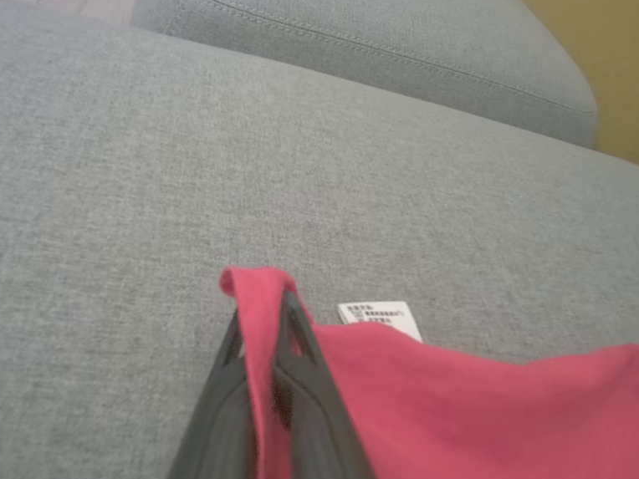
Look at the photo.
### If I'm looking through this camera, how far away is the surface at [47, 302] in m? Roughly is fine. Leave out the unit.
0.10

### Determine whether the surface at [414, 287] or the surface at [210, 262] is closer to the camera.
surface at [210, 262]

### Is the surface at [75, 116] further away from the camera than the surface at [300, 94]? Write 1 for yes and 0 for no.
0

### what is distance of the surface at [128, 467] to the camera
Measure in m. Roughly is fine. Leave out the unit.
0.08

